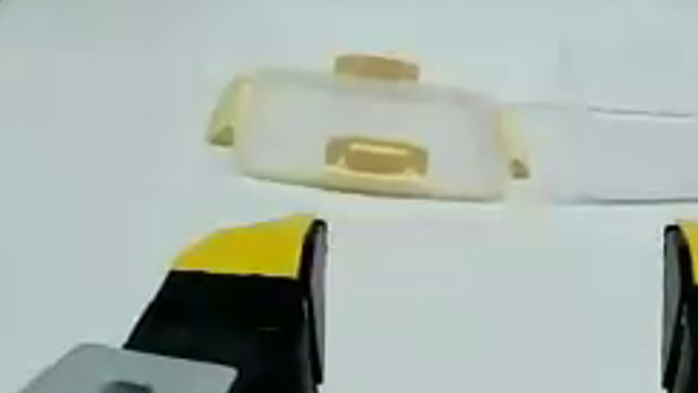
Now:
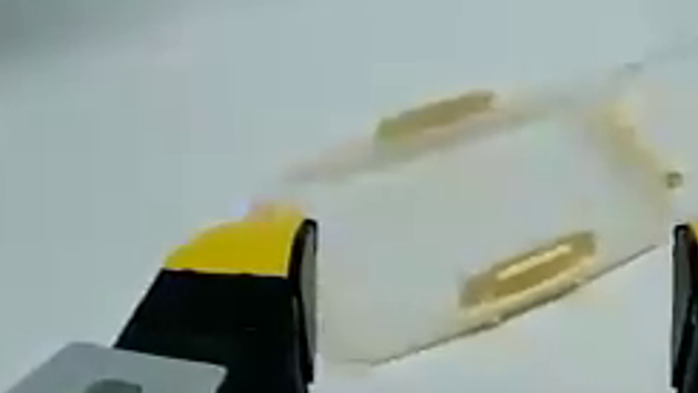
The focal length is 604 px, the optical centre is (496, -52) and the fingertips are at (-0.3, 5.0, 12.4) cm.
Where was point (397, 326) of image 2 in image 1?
[281, 163]
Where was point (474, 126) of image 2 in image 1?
[400, 90]
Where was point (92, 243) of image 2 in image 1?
[111, 95]
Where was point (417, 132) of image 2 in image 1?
[360, 78]
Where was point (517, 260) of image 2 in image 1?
[365, 141]
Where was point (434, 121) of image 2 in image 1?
[372, 73]
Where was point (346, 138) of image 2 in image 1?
[316, 69]
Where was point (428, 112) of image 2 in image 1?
[366, 62]
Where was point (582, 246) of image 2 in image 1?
[416, 157]
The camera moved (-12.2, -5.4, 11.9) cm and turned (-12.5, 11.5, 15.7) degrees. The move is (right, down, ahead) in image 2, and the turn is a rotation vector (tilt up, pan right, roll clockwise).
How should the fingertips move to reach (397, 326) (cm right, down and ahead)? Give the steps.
In image 1: (281, 163)
Lens distortion: too large to triangulate
Depth ≈ 20.7 cm
Right of the camera ≈ -4.0 cm
Down from the camera ≈ 15.2 cm
From the fingertips = (right, down, depth) - fingertips = (-4.0, 15.2, 20.7) - (-0.3, 5.0, 12.4) = (-3.7, 10.2, 8.3) cm
Would closing now pinch that exact spot? no
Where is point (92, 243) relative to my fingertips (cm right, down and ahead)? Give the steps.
In image 1: (111, 95)
Lens distortion: too large to triangulate
Depth ≈ 21.3 cm
Right of the camera ≈ -19.2 cm
Down from the camera ≈ 14.0 cm
From the fingertips = (right, down, depth) - fingertips = (-19.2, 14.0, 21.3) - (-0.3, 5.0, 12.4) = (-18.9, 9.0, 8.9) cm
Would closing now pinch that exact spot? no
